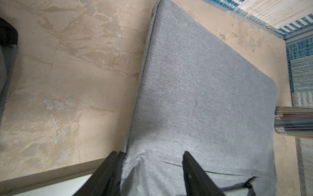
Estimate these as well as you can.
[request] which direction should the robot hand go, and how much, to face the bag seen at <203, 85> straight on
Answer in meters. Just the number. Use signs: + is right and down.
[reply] 0.077, -0.027
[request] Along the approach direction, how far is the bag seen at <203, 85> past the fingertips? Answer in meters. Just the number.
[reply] 0.091
